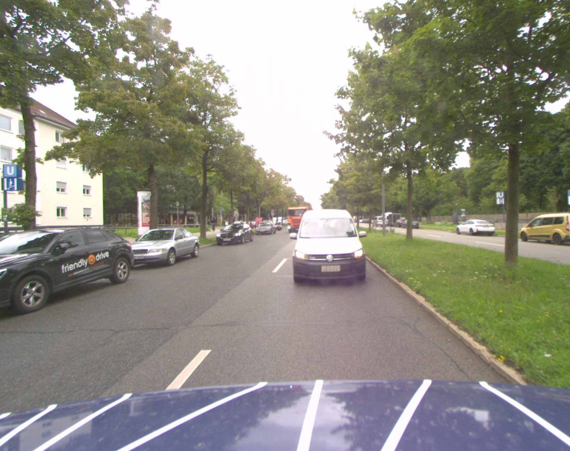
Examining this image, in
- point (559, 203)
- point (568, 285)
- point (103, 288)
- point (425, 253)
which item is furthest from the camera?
point (559, 203)

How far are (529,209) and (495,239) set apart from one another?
4596 cm

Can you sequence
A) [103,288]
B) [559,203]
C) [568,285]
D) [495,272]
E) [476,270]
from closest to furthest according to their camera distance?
[568,285], [495,272], [476,270], [103,288], [559,203]

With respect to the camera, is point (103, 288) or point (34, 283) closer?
point (34, 283)

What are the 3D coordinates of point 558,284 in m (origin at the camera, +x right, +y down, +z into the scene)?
(5.51, 1.19, 5.83)

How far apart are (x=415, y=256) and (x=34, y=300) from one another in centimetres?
1008

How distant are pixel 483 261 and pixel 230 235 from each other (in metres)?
15.9

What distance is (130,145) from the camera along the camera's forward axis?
14931 millimetres

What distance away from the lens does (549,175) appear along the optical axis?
45.6 metres

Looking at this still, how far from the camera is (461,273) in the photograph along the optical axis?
7.28 metres

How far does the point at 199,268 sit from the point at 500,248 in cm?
1457

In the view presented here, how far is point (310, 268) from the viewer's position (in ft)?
23.2

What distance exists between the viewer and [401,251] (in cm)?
1229

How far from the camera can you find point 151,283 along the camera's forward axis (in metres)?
9.73

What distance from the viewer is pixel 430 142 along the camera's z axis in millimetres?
9331

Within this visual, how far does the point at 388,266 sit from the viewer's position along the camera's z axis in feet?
30.5

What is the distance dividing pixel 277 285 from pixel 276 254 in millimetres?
7196

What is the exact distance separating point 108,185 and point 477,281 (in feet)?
202

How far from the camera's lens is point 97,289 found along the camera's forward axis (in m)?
9.32

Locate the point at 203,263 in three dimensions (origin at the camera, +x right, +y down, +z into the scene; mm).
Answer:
(-3189, 1549, 13519)

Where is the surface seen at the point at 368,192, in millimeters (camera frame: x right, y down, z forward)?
(7143, -2793, 26111)

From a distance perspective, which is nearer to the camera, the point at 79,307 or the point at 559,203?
the point at 79,307
